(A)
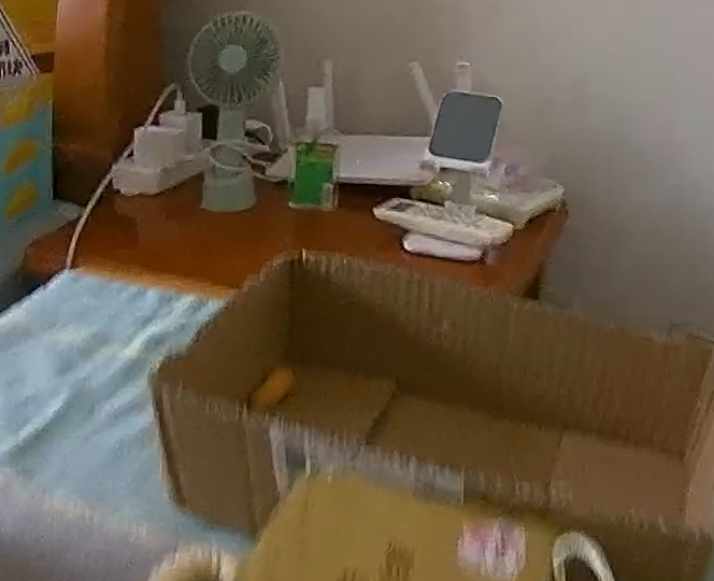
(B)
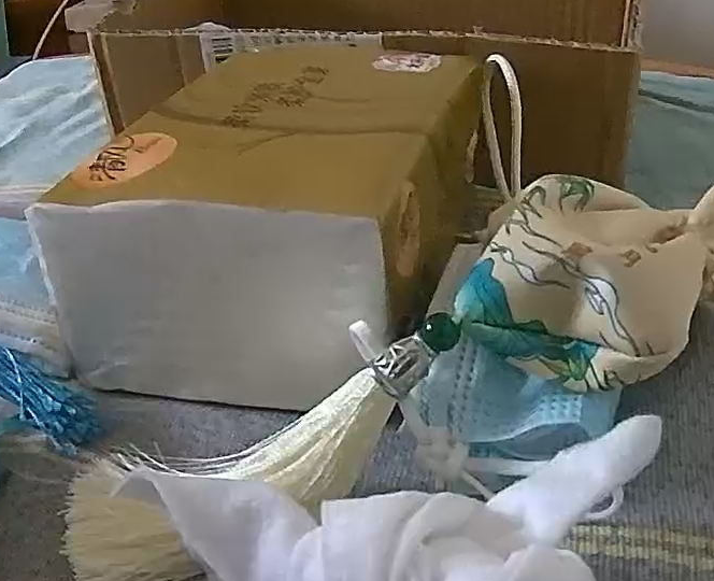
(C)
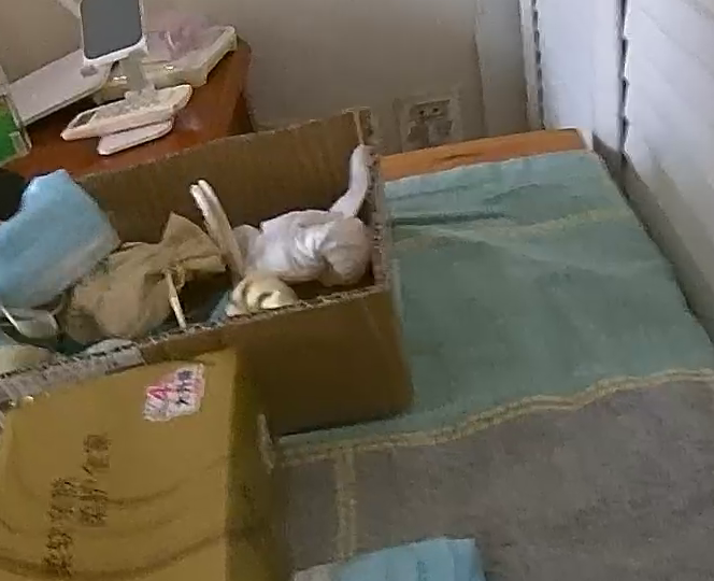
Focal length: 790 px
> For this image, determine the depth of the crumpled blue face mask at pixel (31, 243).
The depth is 0.349 metres.
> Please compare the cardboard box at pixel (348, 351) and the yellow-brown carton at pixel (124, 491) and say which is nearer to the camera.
That would be the yellow-brown carton.
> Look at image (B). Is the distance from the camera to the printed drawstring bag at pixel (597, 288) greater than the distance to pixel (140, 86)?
no
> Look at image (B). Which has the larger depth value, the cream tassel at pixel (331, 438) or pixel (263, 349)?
Pixel (263, 349) is more distant.
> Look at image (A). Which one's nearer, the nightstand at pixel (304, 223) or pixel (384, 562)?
Pixel (384, 562) is closer.
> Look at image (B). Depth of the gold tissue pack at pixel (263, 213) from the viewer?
0.180 metres from the camera.
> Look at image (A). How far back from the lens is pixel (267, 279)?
The camera is 0.397 metres from pixel (267, 279).
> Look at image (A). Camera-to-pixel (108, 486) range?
It's 0.361 metres away.
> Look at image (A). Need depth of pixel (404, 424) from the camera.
Pixel (404, 424) sits about 0.396 metres away.
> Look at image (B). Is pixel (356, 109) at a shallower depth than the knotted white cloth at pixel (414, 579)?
no
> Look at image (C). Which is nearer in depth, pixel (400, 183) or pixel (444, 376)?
Should be pixel (444, 376).
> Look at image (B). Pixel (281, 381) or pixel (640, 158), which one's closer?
Pixel (281, 381), it seems.
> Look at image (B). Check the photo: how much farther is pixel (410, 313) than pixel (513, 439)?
Depth difference is 0.039 metres.
